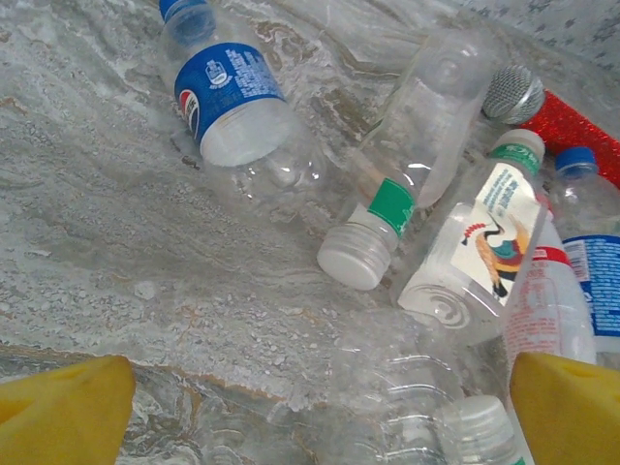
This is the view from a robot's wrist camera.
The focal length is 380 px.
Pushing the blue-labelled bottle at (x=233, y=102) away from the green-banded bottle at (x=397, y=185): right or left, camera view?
left

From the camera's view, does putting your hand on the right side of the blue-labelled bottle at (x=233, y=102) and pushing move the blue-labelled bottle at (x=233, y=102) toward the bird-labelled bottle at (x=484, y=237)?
no

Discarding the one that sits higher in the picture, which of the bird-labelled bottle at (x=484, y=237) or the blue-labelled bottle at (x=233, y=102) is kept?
the bird-labelled bottle

